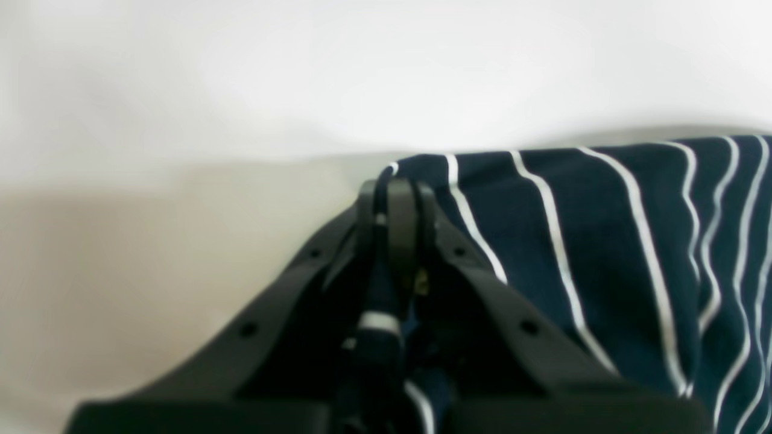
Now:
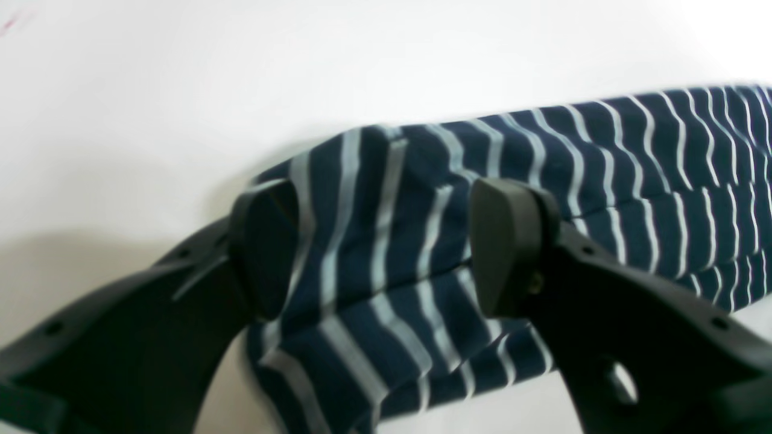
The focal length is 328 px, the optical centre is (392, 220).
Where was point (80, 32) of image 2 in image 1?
[256, 53]
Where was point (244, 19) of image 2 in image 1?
[467, 85]
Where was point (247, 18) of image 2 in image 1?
[471, 84]
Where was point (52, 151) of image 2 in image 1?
[181, 215]
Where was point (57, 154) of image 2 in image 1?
[187, 220]
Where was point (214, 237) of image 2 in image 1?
on the gripper
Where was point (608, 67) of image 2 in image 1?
out of view
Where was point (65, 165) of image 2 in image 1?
[193, 239]
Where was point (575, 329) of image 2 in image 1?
on the gripper
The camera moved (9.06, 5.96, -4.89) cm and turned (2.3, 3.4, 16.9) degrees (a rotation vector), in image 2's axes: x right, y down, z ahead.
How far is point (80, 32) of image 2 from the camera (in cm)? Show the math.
In image 1: (256, 53)
Lens distortion: too large to triangulate
Depth: about 16.7 cm
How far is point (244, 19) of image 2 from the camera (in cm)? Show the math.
In image 1: (467, 85)
Lens distortion: small
Corrected for the turn = (467, 85) rotated by (-2.3, -3.4, -16.9) degrees = (407, 88)
Shift in x = 407 - 244 = 163 px
Pixels from centre = 407 - 392 = 15 px
Depth = (focal length * move right - pixels from centre * move ahead) / shift = (328 * 9.06 - 15 * (-4.89)) / 163 = (2971.68 - (-73.35)) / 163 = 3045.03 / 163 = 18.7 cm
